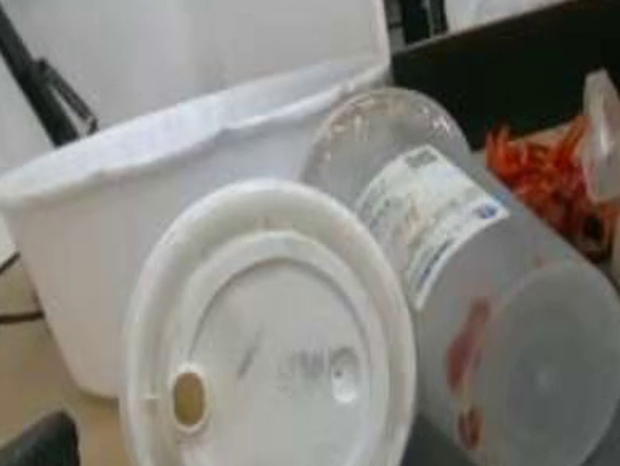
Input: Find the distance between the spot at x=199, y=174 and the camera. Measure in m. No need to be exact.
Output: The spot at x=199, y=174 sits about 0.35 m away.
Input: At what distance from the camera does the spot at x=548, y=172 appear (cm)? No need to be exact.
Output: It's roughly 45 cm from the lens.
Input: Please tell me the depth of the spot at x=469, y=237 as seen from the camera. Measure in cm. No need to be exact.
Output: Its depth is about 24 cm.
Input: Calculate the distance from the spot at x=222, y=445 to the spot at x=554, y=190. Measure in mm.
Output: My estimate is 278 mm.
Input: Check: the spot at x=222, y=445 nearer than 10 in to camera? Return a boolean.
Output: true
